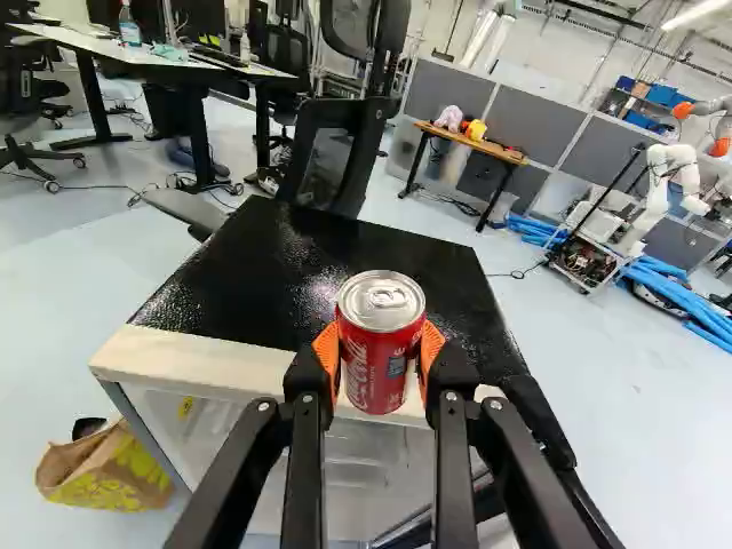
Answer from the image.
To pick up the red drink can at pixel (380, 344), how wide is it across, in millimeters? 47 mm
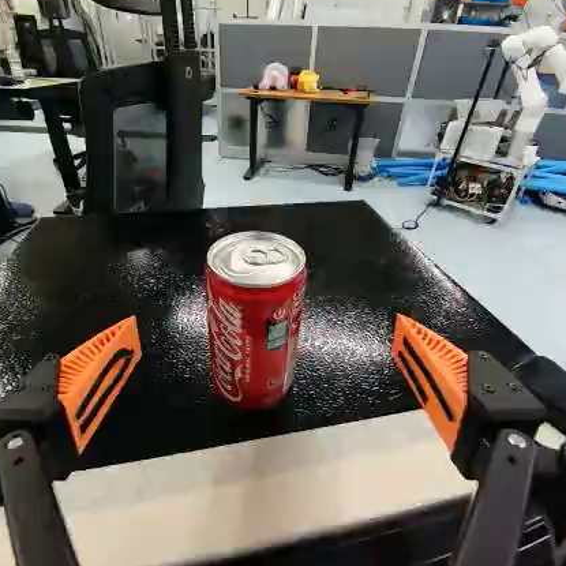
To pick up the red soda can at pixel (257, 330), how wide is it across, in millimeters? 54 mm
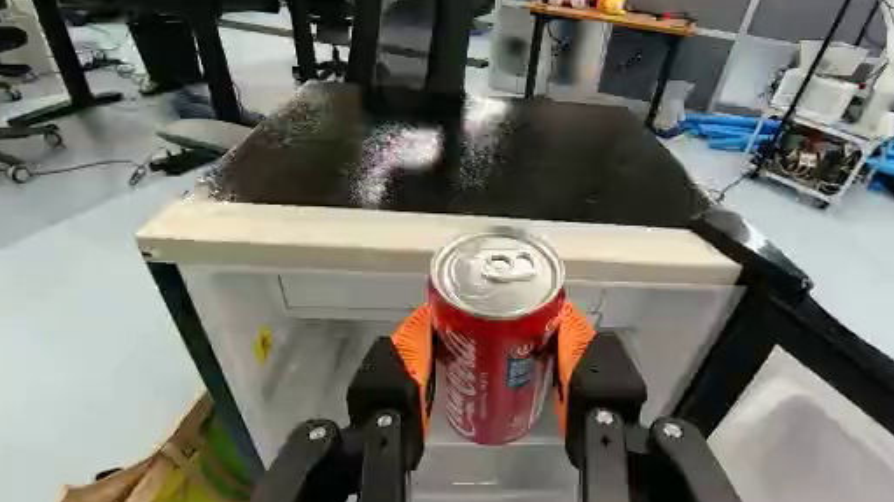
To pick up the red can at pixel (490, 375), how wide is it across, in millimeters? 46 mm
